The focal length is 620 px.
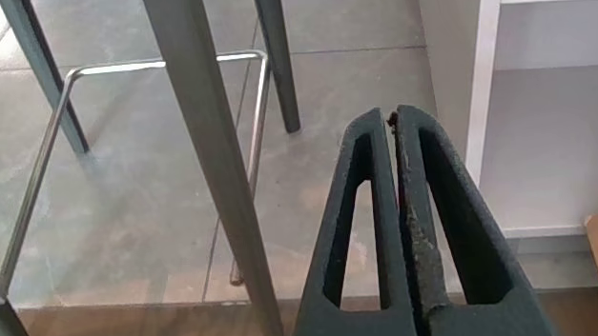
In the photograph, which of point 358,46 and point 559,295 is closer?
point 559,295

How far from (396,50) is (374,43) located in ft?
0.188

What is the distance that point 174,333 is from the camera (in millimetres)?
802

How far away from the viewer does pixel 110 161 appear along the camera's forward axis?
40.96 inches

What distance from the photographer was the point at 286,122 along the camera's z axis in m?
1.045

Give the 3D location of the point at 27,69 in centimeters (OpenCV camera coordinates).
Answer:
(-54.5, -19.7, 125.6)

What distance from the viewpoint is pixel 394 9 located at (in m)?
1.285

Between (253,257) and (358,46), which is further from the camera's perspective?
(358,46)

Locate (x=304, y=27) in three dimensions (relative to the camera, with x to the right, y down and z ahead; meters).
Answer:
(0.007, -0.295, 1.279)

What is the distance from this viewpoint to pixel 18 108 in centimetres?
116.7

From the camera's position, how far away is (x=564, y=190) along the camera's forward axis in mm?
752

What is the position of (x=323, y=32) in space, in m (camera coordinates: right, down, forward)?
(0.046, -0.279, 1.260)

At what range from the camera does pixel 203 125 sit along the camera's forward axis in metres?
0.564

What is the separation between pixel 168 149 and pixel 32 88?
0.360m

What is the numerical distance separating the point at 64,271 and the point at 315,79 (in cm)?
53.8

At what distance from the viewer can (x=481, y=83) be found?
0.564m

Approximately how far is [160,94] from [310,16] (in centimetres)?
36.7

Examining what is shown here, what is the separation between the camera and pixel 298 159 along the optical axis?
100.1 centimetres

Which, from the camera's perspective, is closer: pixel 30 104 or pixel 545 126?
pixel 545 126

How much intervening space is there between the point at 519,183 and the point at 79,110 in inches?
30.74

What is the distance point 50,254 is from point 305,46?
0.613 metres
